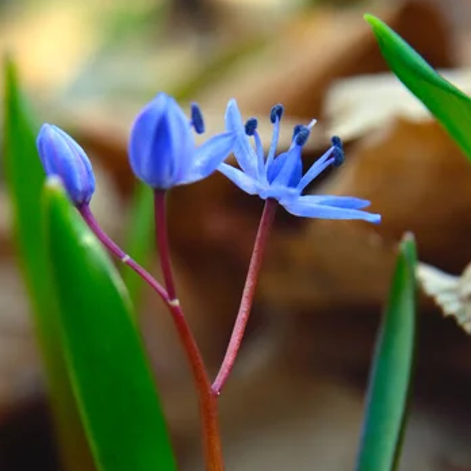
Where along the depth axis is the flower cluster, counting from the camera? -> 0.212 m.
Estimate how far from the lens the blue petal at pixel (325, 210) is. -> 0.213 m.
Is the separation between the dried plant debris at pixel (460, 291) and the camera under 0.4 m? -> Yes.
How far into the scene is the blue flower at pixel (287, 169), counting from the camera? -> 0.216 m.
Which is farther from the spot the photo was taken from, the surface at (129, 464) or the surface at (421, 455)? -> The surface at (421, 455).
Checking: how far is the flower cluster at pixel (195, 163) from the blue flower at pixel (287, 169)? -> 0.013 m.
Depth of the surface at (376, 153) from the viewer? -> 0.341 m.
How far away does the surface at (68, 183) sit from the point where this was shot? -> 0.216 m.
